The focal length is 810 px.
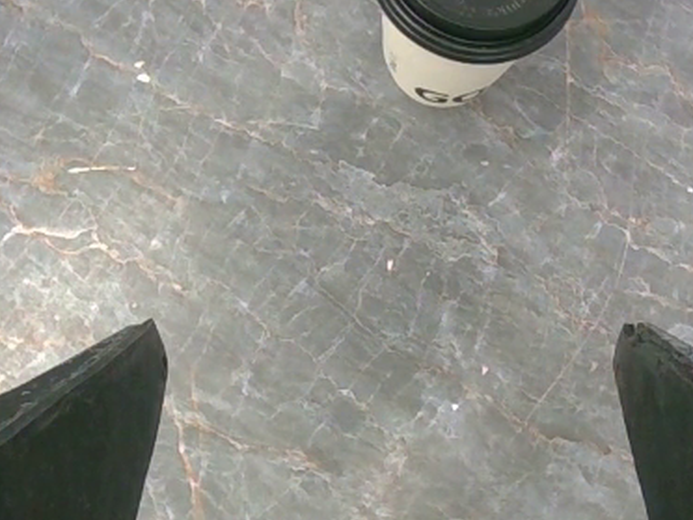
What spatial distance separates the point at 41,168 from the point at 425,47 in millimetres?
215

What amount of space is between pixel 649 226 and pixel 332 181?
0.564ft

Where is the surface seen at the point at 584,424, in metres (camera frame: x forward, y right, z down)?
(0.409, 0.123, 0.085)

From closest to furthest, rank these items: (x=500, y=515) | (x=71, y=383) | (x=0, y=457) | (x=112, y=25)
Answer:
(x=0, y=457), (x=71, y=383), (x=500, y=515), (x=112, y=25)

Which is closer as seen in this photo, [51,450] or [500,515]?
[51,450]

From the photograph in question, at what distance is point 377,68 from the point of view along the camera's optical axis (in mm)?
433

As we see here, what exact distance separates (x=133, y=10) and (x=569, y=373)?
30.0cm

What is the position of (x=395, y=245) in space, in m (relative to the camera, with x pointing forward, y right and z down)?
(0.420, 0.026, -0.008)

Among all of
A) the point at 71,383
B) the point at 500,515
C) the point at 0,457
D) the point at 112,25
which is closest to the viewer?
the point at 0,457

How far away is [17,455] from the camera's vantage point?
0.094 meters

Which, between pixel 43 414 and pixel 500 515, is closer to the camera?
pixel 43 414

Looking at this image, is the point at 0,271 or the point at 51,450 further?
the point at 0,271

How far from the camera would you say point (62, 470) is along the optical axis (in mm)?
106

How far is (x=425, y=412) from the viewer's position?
1.340 ft

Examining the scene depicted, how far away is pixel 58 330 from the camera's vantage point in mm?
409

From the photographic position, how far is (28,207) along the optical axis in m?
0.418

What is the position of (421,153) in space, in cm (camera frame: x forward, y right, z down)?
(42.7, 4.1, -5.7)

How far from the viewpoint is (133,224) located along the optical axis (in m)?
0.418

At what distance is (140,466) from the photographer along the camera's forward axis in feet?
0.453

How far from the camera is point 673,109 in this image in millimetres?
434

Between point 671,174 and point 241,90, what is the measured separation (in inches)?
9.33

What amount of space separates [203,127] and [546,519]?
10.52 inches

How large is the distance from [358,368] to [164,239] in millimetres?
118
